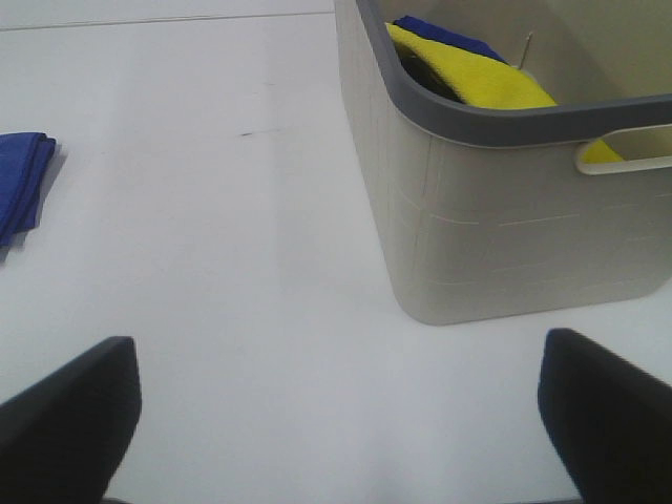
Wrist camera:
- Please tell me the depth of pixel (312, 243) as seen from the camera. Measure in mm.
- I'd estimate 451 millimetres.
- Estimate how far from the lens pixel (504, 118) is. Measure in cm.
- Close to 23.2 centimetres.
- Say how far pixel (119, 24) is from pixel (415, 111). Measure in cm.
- Roughly 55.4 centimetres.
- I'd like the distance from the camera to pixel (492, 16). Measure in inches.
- 22.6 inches, roughly.
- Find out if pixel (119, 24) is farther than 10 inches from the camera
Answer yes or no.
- yes
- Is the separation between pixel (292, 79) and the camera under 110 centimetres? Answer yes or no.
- yes
